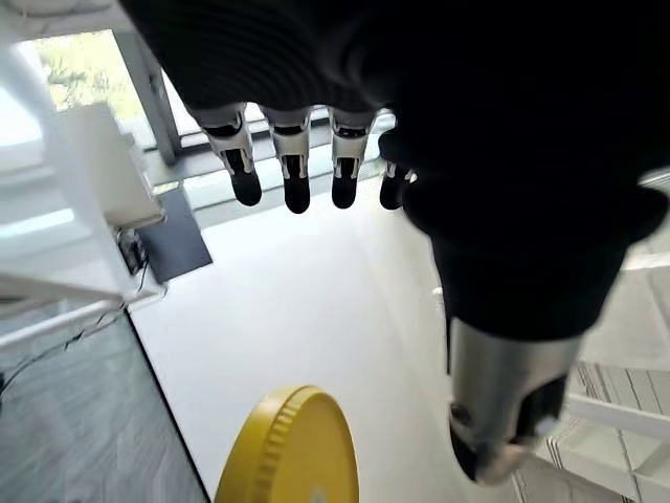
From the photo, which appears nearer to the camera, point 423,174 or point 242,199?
point 423,174

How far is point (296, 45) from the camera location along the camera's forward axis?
0.238 ft

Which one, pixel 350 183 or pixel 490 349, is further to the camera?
pixel 350 183

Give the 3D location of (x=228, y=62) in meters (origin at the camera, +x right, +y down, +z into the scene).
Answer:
(-0.027, -0.051, 0.081)

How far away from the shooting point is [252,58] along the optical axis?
7.9 cm

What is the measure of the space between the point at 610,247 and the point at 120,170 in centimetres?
96.9

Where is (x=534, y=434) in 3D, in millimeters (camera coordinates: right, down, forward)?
(64, 54, 106)

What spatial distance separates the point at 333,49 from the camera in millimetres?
70

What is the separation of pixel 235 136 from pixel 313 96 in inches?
2.15

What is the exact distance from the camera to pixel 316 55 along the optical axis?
7.4 cm

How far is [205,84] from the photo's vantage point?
0.090 metres

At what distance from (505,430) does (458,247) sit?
0.070 m

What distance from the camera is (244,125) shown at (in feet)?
0.428

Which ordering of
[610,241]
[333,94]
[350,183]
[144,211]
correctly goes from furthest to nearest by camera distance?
1. [144,211]
2. [350,183]
3. [333,94]
4. [610,241]

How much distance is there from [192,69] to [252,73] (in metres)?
0.017

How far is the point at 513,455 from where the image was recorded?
0.374 feet

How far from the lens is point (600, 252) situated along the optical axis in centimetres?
6.7
